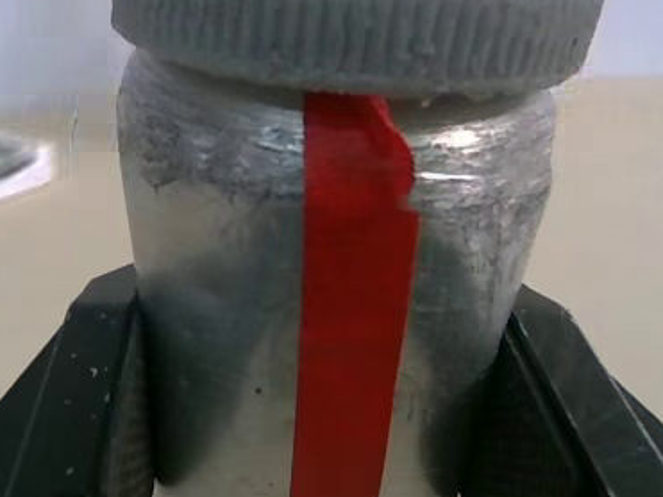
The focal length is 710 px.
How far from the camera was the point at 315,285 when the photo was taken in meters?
0.062

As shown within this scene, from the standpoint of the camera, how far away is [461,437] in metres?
0.078

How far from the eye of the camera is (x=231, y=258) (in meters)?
0.063

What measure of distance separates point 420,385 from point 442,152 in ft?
0.074

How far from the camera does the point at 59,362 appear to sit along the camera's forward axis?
0.221 feet

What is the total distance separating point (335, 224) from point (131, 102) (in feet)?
0.076

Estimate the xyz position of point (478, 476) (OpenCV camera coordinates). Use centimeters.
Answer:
(1.6, 2.6, 8.1)

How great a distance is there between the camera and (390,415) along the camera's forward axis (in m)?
0.070

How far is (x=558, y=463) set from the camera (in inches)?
2.54

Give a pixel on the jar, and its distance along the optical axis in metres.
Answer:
(331, 401), 0.067 metres

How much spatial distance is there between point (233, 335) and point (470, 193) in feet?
0.083

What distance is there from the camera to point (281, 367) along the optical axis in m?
0.066

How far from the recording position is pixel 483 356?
0.073 m

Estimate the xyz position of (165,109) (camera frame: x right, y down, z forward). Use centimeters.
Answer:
(-1.5, -1.3, 6.3)

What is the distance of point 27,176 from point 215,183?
35.1 centimetres
